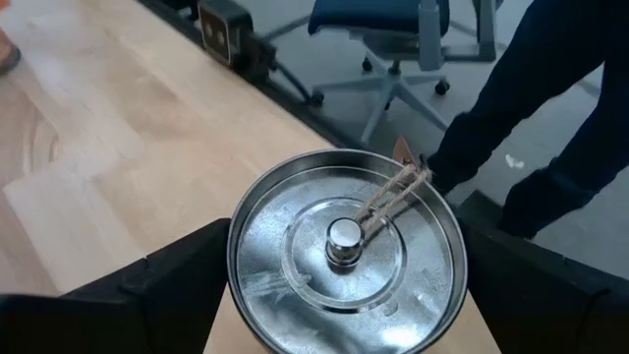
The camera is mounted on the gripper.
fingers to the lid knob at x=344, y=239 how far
About 1.3 centimetres.

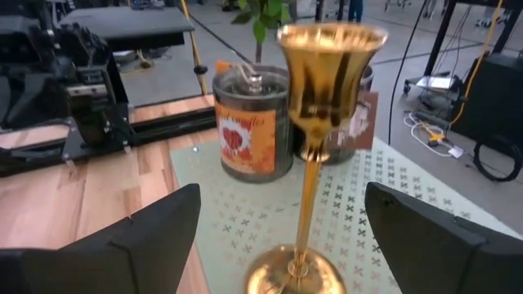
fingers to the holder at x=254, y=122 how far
About 11.8 centimetres.

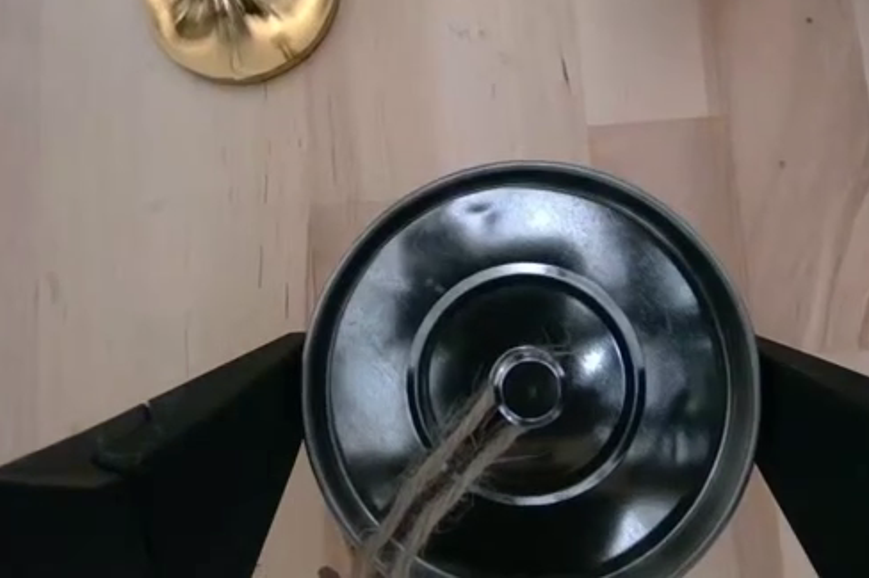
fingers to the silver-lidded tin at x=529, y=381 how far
About 1.8 centimetres.

